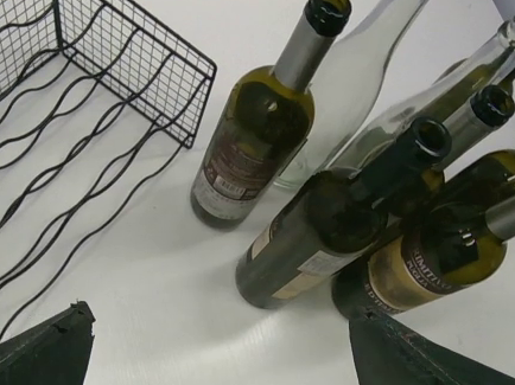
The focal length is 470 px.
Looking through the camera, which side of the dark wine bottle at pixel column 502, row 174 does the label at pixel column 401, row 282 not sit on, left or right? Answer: right
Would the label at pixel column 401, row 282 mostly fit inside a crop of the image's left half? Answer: no
